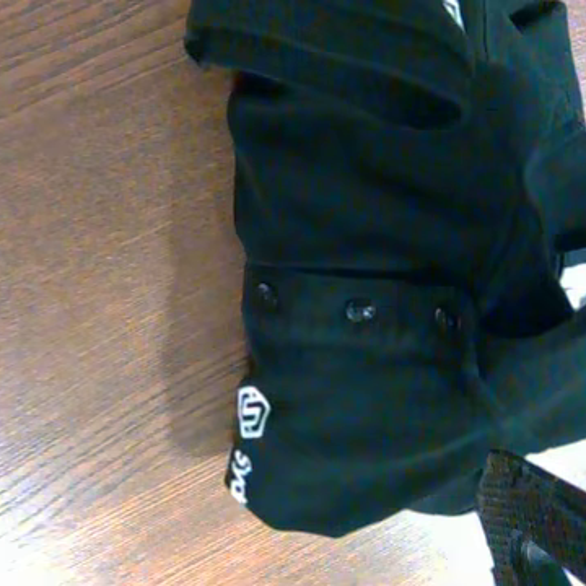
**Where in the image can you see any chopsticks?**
Can't see any chopsticks

**Say whether the arm needs to shift left or right to align with the small white logo at pixel <251, 415>.**
Right

